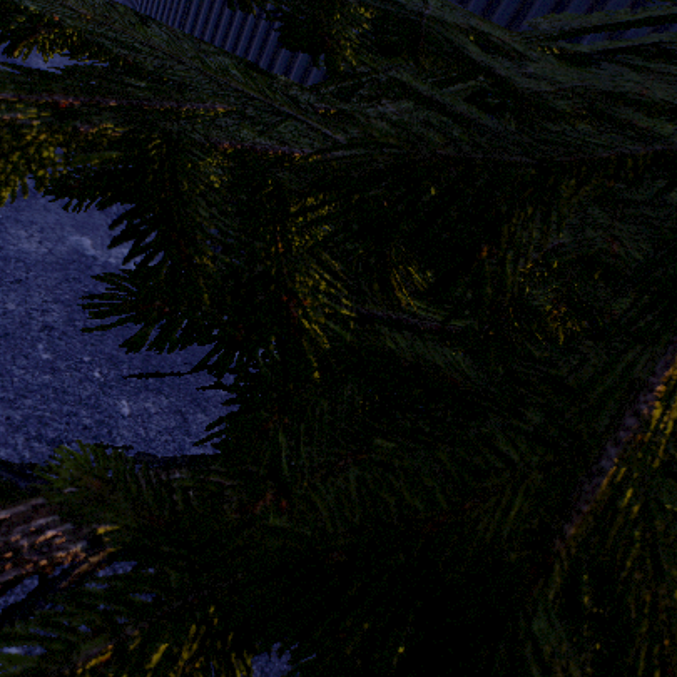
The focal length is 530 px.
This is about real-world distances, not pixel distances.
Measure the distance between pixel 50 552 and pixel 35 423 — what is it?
111 inches

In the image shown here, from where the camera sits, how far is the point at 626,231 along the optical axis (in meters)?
1.22

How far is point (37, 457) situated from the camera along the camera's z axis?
286cm

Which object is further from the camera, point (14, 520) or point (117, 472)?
point (117, 472)

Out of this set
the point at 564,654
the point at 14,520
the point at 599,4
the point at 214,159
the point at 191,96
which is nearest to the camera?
the point at 564,654

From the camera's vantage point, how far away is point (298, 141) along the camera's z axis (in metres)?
1.04

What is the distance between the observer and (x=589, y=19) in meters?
2.45

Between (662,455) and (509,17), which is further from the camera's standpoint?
(509,17)

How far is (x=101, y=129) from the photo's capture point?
80 cm

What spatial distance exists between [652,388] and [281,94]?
90 cm

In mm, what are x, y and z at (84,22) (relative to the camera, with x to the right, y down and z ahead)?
(-475, -579, 1010)

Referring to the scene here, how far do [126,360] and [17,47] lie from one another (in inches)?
126

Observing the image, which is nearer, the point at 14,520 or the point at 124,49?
the point at 14,520

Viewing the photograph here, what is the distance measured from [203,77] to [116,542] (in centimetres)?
86

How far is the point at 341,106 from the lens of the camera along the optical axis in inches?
49.2

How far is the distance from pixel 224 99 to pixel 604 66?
0.93m

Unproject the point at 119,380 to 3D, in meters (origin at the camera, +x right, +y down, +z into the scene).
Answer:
(-1.55, 0.30, 3.63)

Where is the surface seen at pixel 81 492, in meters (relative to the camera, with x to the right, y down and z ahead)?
(-0.35, 0.21, 0.69)

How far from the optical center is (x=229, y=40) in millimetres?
4959

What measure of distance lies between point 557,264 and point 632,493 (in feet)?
1.93

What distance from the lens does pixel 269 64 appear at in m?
4.62

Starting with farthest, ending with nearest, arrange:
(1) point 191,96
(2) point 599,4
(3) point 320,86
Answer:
(2) point 599,4
(3) point 320,86
(1) point 191,96

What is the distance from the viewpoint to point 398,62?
2.27m
